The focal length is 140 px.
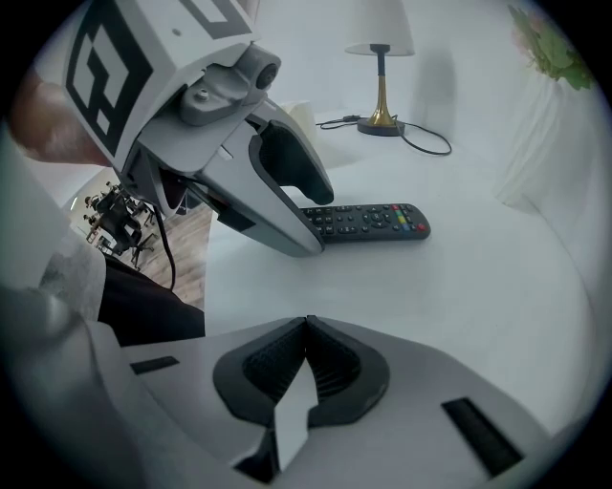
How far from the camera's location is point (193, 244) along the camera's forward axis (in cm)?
140.3

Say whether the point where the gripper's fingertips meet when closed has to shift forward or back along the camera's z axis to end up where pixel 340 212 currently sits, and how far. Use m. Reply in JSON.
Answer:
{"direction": "forward", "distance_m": 0.035}

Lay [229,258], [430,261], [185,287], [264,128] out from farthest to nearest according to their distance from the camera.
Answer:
[185,287]
[229,258]
[430,261]
[264,128]

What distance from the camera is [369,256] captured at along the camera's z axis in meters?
0.129

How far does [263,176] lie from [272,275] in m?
0.094

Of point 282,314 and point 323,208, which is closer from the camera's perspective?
point 282,314

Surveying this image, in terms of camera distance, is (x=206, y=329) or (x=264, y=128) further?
(x=206, y=329)

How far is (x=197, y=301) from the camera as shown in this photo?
1010 millimetres

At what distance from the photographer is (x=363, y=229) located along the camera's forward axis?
12.7 cm

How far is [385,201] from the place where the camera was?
16.4cm

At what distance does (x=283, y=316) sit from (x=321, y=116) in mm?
771

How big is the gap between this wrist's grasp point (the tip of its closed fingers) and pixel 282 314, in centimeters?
1.7

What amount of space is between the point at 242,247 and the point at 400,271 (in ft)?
0.553

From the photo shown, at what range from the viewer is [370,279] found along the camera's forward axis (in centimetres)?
11.8

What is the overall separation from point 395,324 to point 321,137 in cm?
42.0

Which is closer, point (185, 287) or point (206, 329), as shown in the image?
point (206, 329)

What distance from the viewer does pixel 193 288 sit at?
108.4cm

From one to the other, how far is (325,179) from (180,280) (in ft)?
5.551

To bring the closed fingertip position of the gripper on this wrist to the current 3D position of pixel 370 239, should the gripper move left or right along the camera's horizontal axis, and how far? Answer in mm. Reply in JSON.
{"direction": "right", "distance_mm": 67}

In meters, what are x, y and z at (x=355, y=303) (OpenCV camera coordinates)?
(0.039, 0.046, 0.110)

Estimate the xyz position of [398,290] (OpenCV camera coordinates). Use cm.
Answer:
(7.7, 3.7, 10.7)

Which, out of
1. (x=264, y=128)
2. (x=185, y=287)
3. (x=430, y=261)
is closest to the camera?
(x=264, y=128)

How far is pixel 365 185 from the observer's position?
0.611ft

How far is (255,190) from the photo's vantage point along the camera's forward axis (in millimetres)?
70

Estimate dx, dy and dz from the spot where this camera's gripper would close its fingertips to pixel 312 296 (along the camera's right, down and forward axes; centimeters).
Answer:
(1.2, -1.1, 1.4)

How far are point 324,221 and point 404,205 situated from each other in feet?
0.297

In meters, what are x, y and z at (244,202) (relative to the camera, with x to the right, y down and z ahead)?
(-0.030, -0.021, 0.066)
